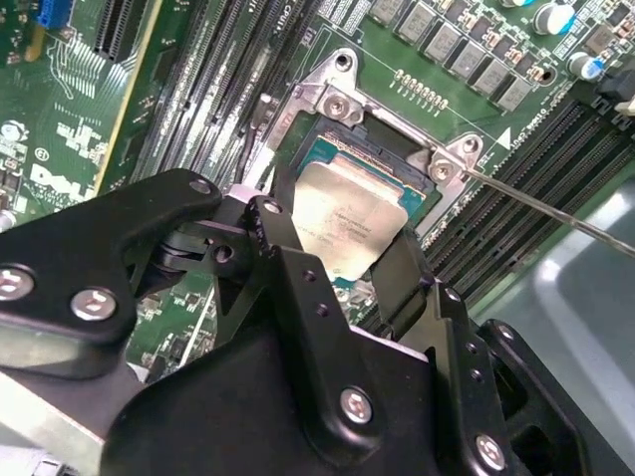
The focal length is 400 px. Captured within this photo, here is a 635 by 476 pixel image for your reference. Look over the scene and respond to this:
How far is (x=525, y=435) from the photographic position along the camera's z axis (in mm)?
91

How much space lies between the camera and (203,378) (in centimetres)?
6.2

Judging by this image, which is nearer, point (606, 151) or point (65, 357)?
point (65, 357)

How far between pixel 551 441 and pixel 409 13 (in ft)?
0.41

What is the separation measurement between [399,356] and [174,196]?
0.213ft

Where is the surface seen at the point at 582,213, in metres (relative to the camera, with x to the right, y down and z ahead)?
(0.111, -0.010, 0.164)

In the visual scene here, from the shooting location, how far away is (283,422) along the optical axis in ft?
0.20

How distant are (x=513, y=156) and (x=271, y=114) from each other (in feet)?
0.31

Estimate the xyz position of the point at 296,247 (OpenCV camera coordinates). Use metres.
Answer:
(-0.005, 0.002, 0.101)

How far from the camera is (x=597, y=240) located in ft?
0.53

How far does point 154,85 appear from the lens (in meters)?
0.12

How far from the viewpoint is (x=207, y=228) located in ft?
0.33

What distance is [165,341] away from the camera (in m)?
0.21

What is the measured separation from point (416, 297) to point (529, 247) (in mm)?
79

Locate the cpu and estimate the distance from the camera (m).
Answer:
(347,223), 0.145 m

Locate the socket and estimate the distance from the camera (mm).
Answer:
[395, 140], 146 mm

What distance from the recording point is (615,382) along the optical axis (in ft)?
0.43

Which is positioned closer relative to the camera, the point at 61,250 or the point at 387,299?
the point at 61,250

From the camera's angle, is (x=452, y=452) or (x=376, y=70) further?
(x=376, y=70)
